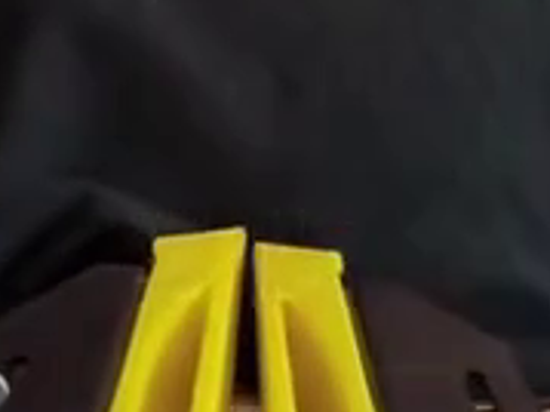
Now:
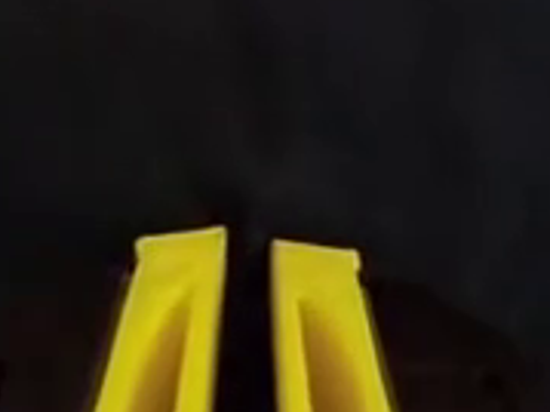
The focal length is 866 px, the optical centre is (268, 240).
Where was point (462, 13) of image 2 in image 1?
out of view
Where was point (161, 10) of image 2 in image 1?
out of view
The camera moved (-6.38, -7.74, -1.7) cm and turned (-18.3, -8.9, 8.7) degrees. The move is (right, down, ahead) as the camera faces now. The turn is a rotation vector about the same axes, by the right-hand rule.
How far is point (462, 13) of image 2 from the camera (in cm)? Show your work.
Same point in image 1: out of view, so can't triangulate
Estimated depth ≈ 22.7 cm
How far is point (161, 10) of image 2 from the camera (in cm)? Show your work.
Same point in image 1: out of view, so can't triangulate
Estimated depth ≈ 21.7 cm
